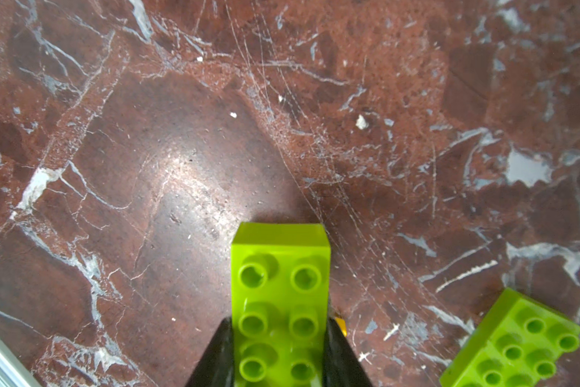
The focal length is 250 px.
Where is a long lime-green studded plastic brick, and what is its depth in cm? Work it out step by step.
Location: (278, 254)
Edges: (232, 314), (326, 314)
Apparent span = 326 - 232 = 94 px
Physical span ≈ 3.1 cm
Distance = focal length × physical span / apparent span = 250 × 3.1 / 94 = 8.2 cm
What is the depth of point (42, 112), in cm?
14.6
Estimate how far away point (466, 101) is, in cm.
11.5
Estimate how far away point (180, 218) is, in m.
0.147
